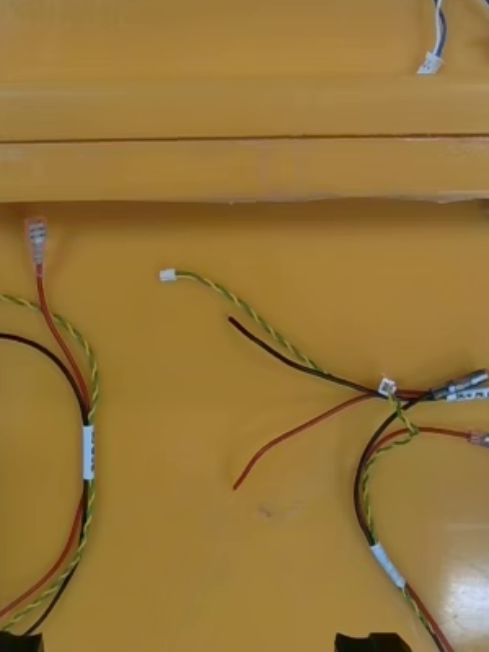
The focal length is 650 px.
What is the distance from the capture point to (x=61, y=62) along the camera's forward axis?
220 millimetres

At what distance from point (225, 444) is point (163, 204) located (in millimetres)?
97

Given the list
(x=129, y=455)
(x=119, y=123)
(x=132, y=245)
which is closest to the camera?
(x=119, y=123)

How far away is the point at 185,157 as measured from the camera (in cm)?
17.0

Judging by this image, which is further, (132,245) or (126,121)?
(132,245)

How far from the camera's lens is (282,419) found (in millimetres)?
257

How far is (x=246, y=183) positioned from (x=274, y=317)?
3.25 inches

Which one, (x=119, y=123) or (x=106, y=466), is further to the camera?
(x=106, y=466)

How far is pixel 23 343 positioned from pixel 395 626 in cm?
20.1

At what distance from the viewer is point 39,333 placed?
0.795 ft

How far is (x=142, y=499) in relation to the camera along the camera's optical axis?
0.262m

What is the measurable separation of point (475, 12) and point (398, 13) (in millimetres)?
26

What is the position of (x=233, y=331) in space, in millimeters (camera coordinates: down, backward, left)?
(2, -247, 4)

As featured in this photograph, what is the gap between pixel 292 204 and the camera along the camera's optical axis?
237mm

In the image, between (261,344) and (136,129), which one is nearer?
(136,129)

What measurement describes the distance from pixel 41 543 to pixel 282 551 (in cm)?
10.2

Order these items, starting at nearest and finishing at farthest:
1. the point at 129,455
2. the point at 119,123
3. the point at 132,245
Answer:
the point at 119,123 → the point at 132,245 → the point at 129,455

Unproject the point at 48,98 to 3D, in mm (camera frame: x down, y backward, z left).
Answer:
(-59, -165, 51)

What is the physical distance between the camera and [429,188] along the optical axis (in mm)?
176

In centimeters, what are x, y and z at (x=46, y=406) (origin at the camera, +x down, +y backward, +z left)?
(3.2, -25.0, 7.9)

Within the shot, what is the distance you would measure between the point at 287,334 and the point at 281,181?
8.7 cm

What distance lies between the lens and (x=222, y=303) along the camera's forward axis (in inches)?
9.60

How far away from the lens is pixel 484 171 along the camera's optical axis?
0.175 meters
